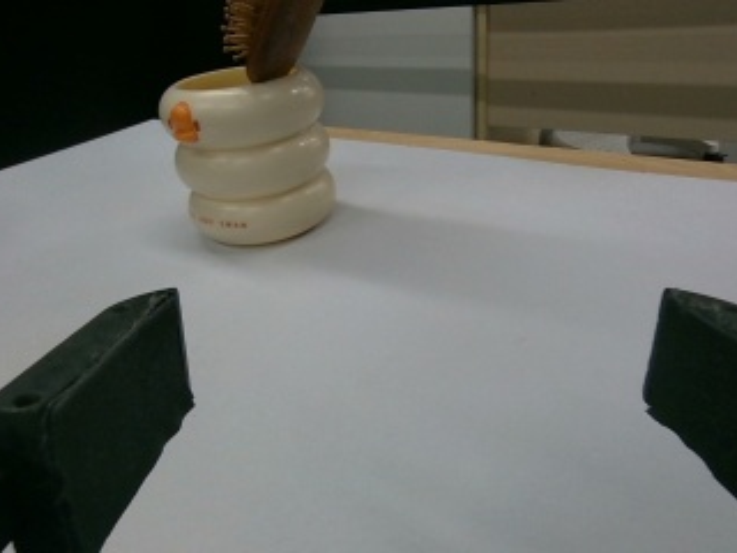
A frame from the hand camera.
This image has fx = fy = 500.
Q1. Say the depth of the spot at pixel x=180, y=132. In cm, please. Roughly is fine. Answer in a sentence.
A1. From where the picture was taken, the spot at pixel x=180, y=132 is about 28 centimeters away.

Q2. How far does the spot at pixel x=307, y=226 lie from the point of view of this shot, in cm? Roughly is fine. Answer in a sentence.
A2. The spot at pixel x=307, y=226 is at a depth of 33 centimeters.

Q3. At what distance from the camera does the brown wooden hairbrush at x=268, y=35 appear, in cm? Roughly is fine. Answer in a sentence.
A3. The distance from the camera to the brown wooden hairbrush at x=268, y=35 comes out to 27 centimeters.

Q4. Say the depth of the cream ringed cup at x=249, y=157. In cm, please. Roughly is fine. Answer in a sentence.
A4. The range from the camera to the cream ringed cup at x=249, y=157 is 30 centimeters.

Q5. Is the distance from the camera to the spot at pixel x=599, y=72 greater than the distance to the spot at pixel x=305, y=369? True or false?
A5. True

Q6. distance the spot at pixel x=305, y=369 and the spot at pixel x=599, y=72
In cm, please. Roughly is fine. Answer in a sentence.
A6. From the spot at pixel x=305, y=369 to the spot at pixel x=599, y=72 it is 133 centimeters.

